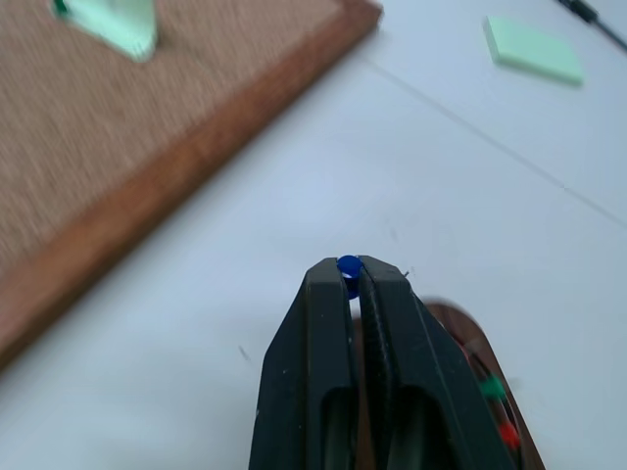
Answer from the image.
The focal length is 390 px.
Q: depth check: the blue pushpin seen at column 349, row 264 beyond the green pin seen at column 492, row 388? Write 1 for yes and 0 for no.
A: 0
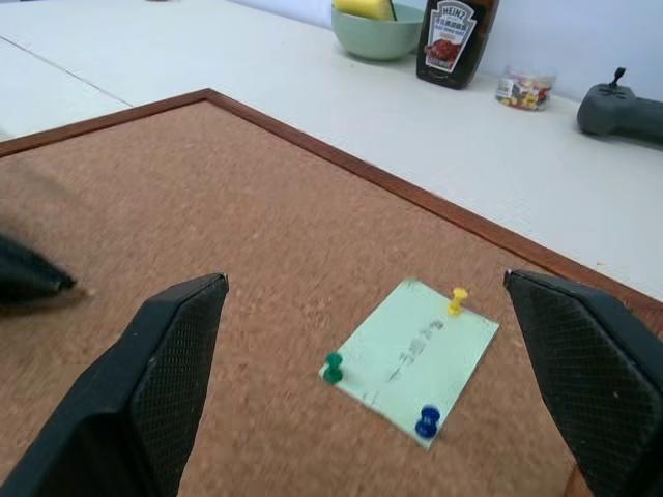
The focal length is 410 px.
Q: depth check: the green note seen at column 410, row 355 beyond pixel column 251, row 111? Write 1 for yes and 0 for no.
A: 0
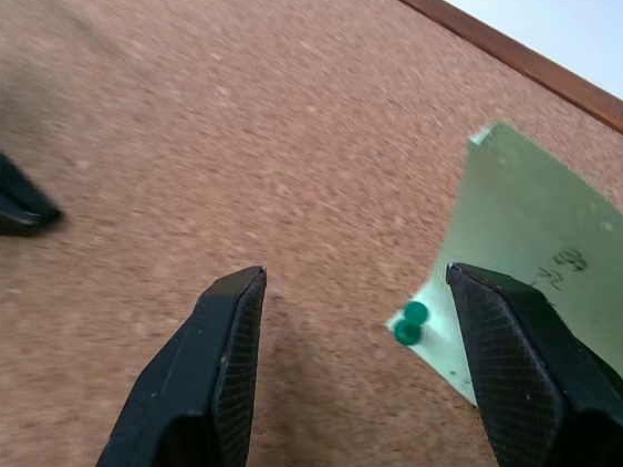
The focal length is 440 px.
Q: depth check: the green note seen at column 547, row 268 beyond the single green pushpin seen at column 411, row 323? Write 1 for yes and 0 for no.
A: 0
